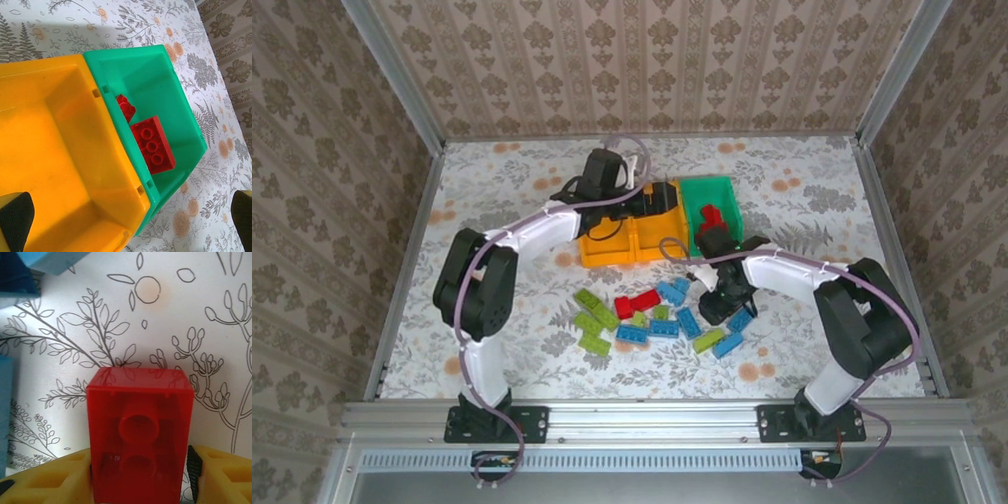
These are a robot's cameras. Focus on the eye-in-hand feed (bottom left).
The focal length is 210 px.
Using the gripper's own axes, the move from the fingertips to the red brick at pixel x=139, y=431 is 2 mm to the left, 27 mm up and 16 mm back.
